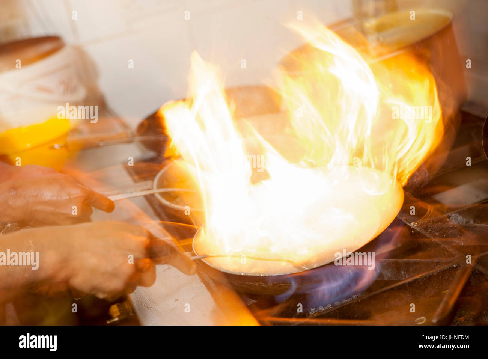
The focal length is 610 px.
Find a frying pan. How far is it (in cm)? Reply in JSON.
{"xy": [276, 269], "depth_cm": 83.1}
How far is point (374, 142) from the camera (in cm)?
107.9
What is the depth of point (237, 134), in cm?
119.9
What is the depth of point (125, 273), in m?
0.836
